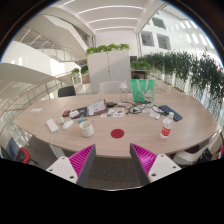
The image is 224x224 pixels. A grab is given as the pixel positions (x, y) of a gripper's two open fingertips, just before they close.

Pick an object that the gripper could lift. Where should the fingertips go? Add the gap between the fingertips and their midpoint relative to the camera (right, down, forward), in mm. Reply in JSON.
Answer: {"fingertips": [[166, 116], [173, 120]], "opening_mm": 51, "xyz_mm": [320, 37, 409]}

